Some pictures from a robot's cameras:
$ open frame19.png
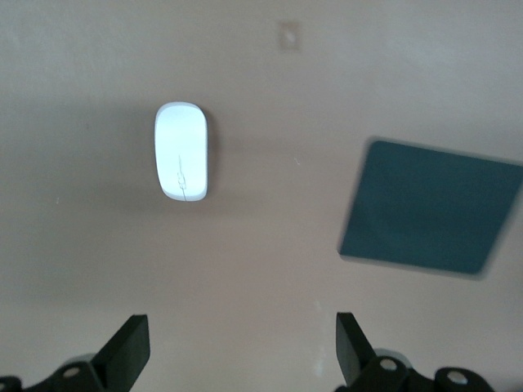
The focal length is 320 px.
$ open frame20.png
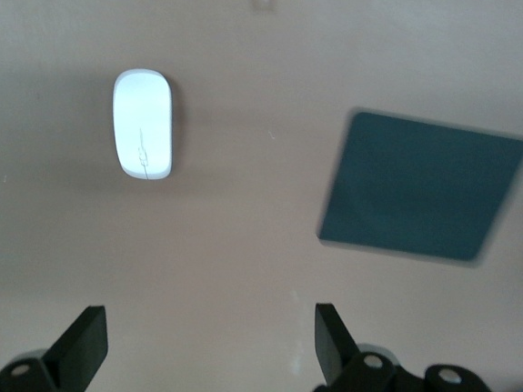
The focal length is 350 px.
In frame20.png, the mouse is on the left.
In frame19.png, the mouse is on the left.
